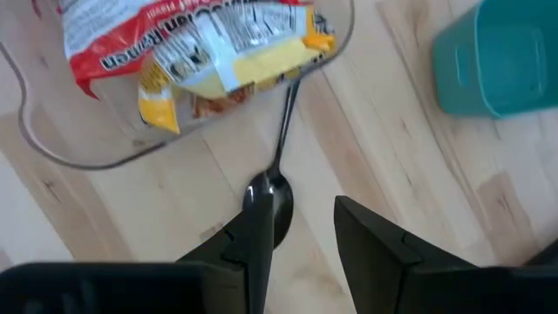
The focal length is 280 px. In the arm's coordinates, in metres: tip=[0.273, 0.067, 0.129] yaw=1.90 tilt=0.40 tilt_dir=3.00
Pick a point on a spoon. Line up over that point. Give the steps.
Spoon: at (268, 183)
Spot straight below the gripper: (260, 179)
Gap right in the image ≈ 0.006 m
Gap up in the image ≈ -0.003 m
Image right, in the arm's axes = (cos(yaw), sin(yaw)) = (cos(1.90), sin(1.90)) = (-0.323, 0.946)
Image up, in the arm's axes = (-sin(yaw), cos(yaw)) = (-0.946, -0.323)
Move = gap right × image right + gap up × image up = 0.006 × (-0.323, 0.946) + (-0.003) × (-0.946, -0.323) = (0.001, 0.007) m
New position = tip + move = (0.273, 0.067) + (0.001, 0.007) = (0.274, 0.074) m
Distance to move = √(0.001² + 0.007²) = 0.007 m
Already lined up (within 0.02 m)? 0.007 < 0.02, so yes
